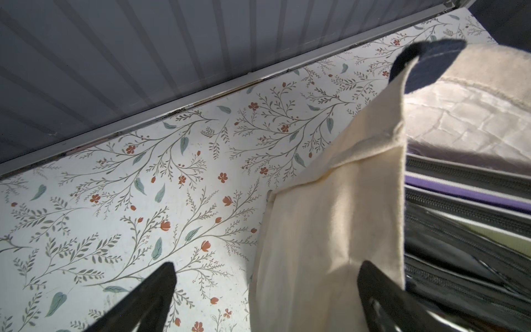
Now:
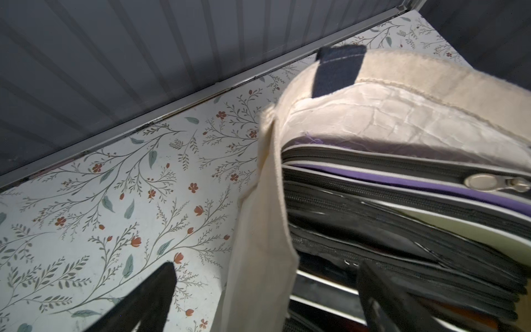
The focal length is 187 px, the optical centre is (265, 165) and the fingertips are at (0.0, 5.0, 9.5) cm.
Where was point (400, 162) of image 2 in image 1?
[475, 173]
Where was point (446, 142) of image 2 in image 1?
[527, 156]
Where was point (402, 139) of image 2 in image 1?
[470, 147]
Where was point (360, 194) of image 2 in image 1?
[421, 203]
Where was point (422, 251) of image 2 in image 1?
[486, 271]
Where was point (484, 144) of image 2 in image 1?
out of view
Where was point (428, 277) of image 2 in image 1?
[492, 300]
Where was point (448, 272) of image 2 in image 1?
[514, 297]
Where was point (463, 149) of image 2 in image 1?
out of view
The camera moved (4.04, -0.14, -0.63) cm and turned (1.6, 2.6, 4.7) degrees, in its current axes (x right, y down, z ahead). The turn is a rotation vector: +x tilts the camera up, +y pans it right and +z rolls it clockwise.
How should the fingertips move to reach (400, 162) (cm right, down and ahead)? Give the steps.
Match in image 1: (475, 173)
Lens distortion: small
Without the rotation = (475, 173) rotated by (-1.6, -2.6, -4.7) degrees = (457, 162)
Disparity in x = 457 - 400 = 57 px
Pixels from centre = 457 - 265 = 192 px
Depth = (focal length * move right - pixels from centre * move ahead) / disparity = (187 * 4.04 - 192 * (-0.63)) / 57 = (755.48 - (-120.96)) / 57 = 876.44 / 57 = 15.4 cm
Right of the camera = (x - centre x) * depth / focal length = (400 - 265) * 15.4 / 187 = 11.1 cm
Down from the camera = (y - centre y) * depth / focal length = (162 - 165) * 15.4 / 187 = -0.2 cm
From the fingertips = (right, down, depth) - fingertips = (11.1, -0.2, 15.4) - (0.0, 5.0, 9.5) = (11.1, -5.2, 5.9) cm
Between the fingers? no
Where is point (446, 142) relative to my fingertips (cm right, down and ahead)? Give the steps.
Match in image 1: (527, 156)
Lens distortion: small
Without the rotation = (527, 156) rotated by (-1.6, -2.6, -4.7) degrees = (501, 142)
Disparity in x = 501 - 446 = 55 px
Pixels from centre = 501 - 265 = 236 px
Depth = (focal length * move right - pixels from centre * move ahead) / disparity = (187 * 4.04 - 236 * (-0.63)) / 55 = (755.48 - (-148.68)) / 55 = 904.16 / 55 = 16.4 cm
Right of the camera ~ 16.0 cm
Down from the camera ~ -1.8 cm
From the fingertips = (right, down, depth) - fingertips = (16.0, -1.8, 16.4) - (0.0, 5.0, 9.5) = (16.0, -6.8, 6.9) cm
Between the fingers? no
